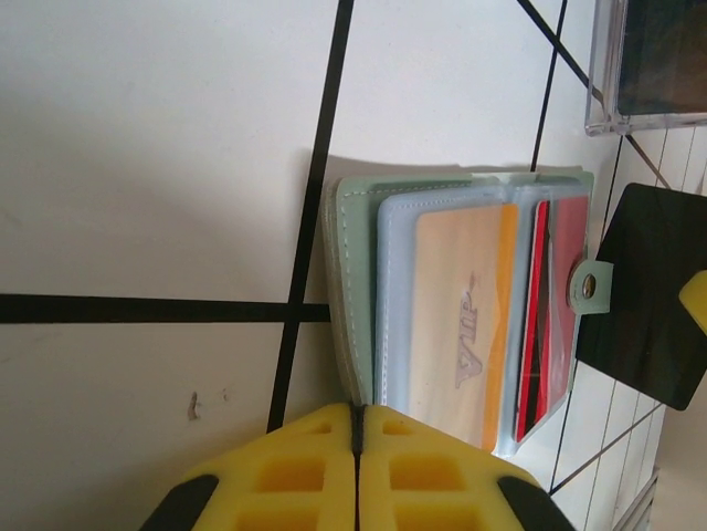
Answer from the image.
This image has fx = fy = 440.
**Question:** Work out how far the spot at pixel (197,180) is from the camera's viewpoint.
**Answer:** Approximately 7.1 centimetres.

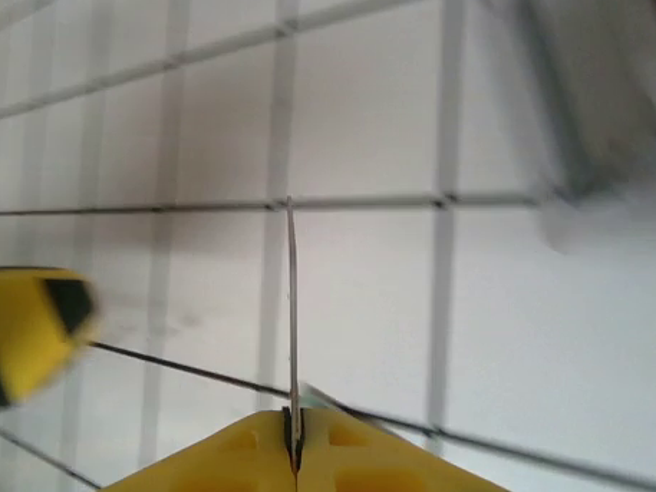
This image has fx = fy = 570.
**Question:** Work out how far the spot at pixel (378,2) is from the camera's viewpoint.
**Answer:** Approximately 27.9 centimetres.

